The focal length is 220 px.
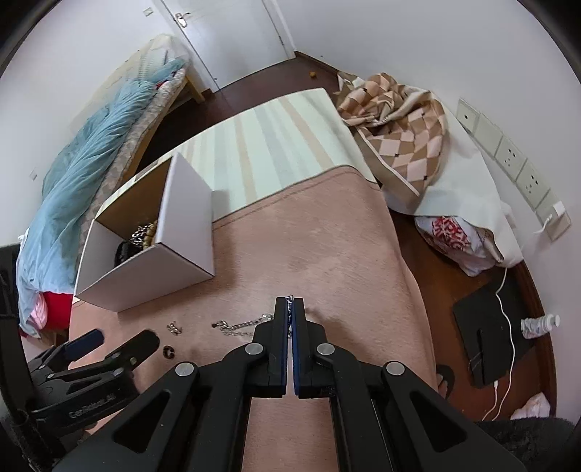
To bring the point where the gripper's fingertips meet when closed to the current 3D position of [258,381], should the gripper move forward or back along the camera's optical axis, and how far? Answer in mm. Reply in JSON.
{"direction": "back", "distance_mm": 63}

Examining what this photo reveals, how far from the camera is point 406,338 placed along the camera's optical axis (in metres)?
0.127

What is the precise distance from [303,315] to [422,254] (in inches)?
23.20

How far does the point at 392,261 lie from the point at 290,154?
165 millimetres

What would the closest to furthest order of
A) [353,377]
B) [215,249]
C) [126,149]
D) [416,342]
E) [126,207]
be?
[353,377] < [416,342] < [215,249] < [126,207] < [126,149]

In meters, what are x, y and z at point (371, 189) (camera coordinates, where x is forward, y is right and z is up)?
(0.216, 0.086, 0.060)

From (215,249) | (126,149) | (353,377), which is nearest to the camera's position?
(353,377)

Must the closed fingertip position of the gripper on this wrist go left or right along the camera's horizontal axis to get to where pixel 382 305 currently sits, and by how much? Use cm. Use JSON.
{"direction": "right", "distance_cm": 6.4}

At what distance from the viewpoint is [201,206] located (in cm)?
21.7

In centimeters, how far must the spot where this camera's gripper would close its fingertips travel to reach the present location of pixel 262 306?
4.9

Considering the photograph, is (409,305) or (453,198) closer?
(409,305)

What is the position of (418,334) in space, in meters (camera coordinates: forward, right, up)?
(0.127, 0.089, -0.060)

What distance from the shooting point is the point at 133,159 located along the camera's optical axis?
69.8cm

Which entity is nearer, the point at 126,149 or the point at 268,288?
the point at 268,288

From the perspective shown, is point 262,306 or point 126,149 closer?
point 262,306

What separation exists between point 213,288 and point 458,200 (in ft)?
1.696

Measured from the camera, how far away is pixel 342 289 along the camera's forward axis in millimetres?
158

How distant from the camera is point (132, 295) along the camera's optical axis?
0.195m

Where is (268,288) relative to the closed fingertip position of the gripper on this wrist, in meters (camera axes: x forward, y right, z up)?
(0.048, -0.017, 0.003)

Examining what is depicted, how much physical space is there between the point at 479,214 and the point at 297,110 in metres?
0.420

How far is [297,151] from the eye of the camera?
241 mm

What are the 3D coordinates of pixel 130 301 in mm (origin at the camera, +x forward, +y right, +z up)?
(206, -182, -63)

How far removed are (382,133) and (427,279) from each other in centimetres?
44.0

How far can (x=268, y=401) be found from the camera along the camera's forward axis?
0.445 ft

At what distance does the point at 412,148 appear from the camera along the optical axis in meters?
0.491

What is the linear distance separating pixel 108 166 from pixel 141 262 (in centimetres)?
69.8

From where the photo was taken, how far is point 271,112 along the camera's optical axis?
309mm
